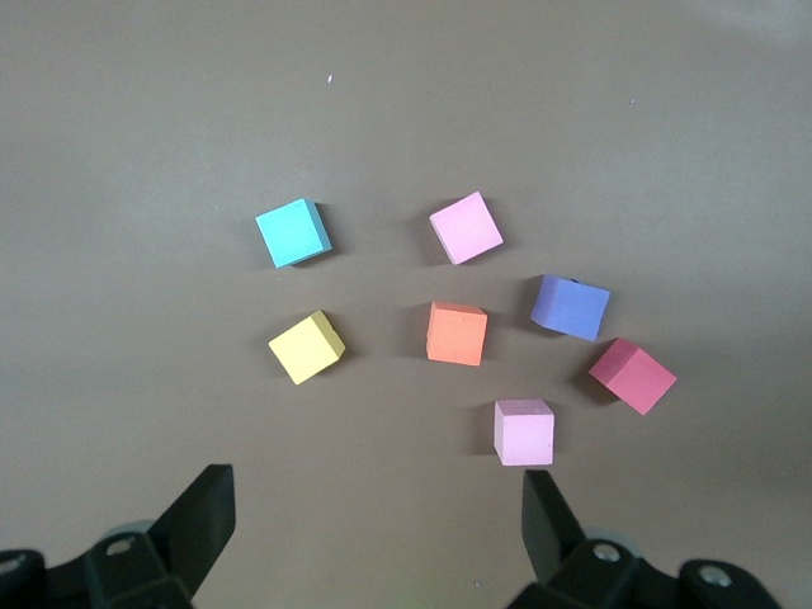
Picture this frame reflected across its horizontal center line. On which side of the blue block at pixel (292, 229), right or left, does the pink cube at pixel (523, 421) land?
right
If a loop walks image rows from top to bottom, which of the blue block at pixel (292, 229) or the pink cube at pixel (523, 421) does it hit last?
the pink cube
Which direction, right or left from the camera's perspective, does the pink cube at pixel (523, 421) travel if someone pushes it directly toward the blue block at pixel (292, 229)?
left
